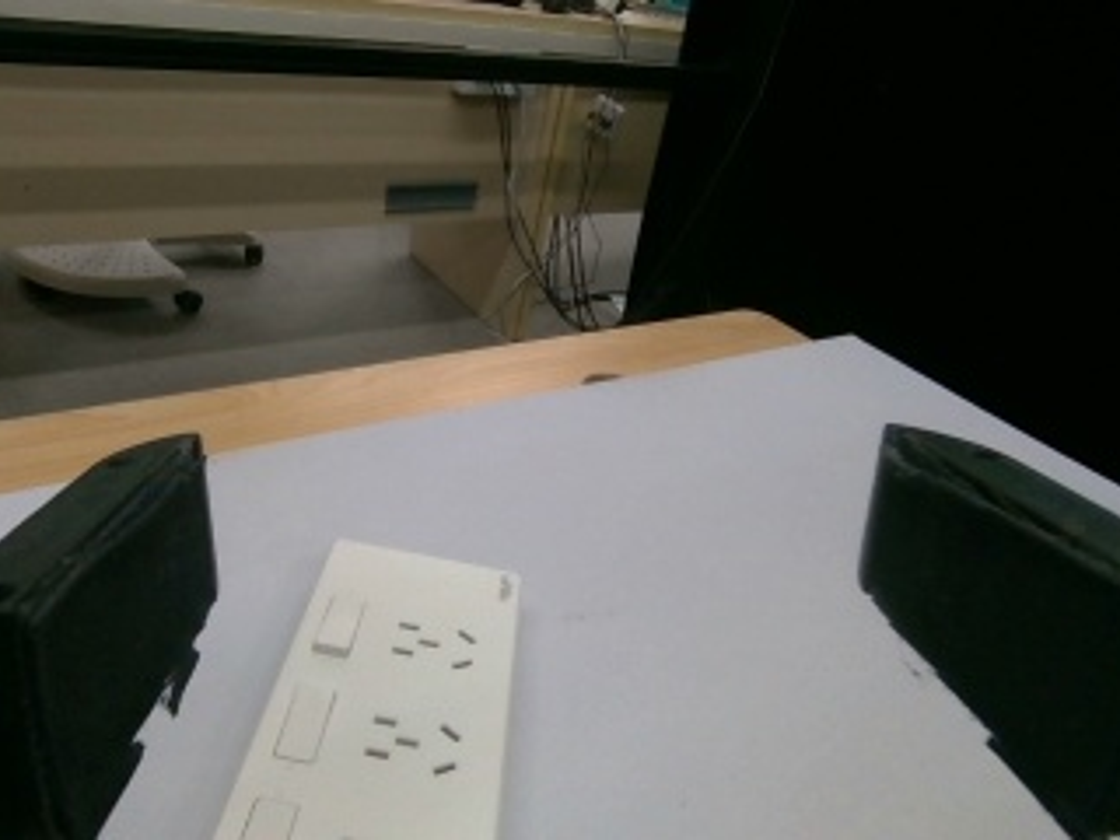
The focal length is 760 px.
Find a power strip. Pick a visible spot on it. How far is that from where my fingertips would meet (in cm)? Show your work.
Where the fingertips would meet: pixel (528, 463), depth ≈ 11.2 cm
Power strip: pixel (372, 761), depth ≈ 25.0 cm
Ahead = object depth - fingertip depth = 25.0 - 11.2 = 13.8 cm
Right of the fingertips ≈ -3.8 cm
Down from the fingertips ≈ 10.7 cm
Straight-line distance = sqrt(ahead^2 + right^2 + down^2) = sqrt(13.8^2 + (-3.8)^2 + 10.7^2) = 17.9 cm
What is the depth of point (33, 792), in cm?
6.1
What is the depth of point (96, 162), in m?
1.265
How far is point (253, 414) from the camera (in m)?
0.480
